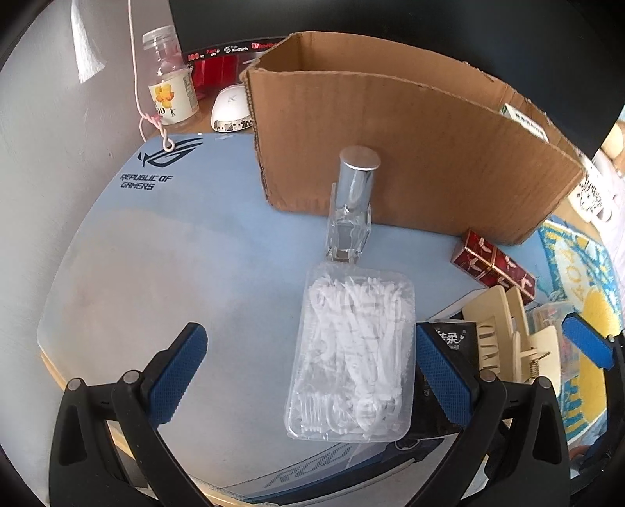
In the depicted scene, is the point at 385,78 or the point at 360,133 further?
the point at 360,133

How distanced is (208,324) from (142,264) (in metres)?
0.079

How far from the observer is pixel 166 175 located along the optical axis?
20.5 cm

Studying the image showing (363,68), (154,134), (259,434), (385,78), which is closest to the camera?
(385,78)

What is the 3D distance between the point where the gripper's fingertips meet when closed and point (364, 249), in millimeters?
62

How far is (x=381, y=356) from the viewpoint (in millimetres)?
100

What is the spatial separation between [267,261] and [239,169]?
0.329ft

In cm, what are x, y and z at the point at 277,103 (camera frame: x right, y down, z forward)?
(-1.5, -7.2, 9.7)

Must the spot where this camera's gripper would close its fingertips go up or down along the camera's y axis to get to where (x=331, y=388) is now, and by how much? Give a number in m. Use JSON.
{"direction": "down", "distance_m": 0.023}

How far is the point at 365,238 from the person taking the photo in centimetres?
13.1

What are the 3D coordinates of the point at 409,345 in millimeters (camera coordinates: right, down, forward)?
(47, 43, 101)

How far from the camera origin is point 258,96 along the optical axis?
3.82 inches

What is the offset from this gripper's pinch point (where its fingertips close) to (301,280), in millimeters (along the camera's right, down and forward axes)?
(-5, -19, 19)

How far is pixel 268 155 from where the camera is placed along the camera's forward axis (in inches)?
5.10

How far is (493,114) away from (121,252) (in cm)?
26.8

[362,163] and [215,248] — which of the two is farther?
[215,248]

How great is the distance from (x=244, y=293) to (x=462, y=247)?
5.81 inches

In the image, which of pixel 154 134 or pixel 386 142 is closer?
pixel 386 142

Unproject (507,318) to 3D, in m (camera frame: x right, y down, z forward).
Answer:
(0.107, 0.034, 0.094)

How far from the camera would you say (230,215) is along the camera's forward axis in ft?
0.578

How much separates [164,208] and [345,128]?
0.547ft

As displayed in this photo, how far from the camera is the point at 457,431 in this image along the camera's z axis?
0.084 metres

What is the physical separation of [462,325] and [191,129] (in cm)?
34.0

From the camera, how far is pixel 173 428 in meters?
0.099

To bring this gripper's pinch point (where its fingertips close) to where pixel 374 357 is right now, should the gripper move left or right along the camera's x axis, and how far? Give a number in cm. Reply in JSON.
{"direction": "right", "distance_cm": 3.0}

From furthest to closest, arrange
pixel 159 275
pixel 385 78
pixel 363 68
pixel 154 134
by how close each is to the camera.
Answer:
pixel 154 134, pixel 363 68, pixel 159 275, pixel 385 78

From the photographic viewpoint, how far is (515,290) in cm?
10.4
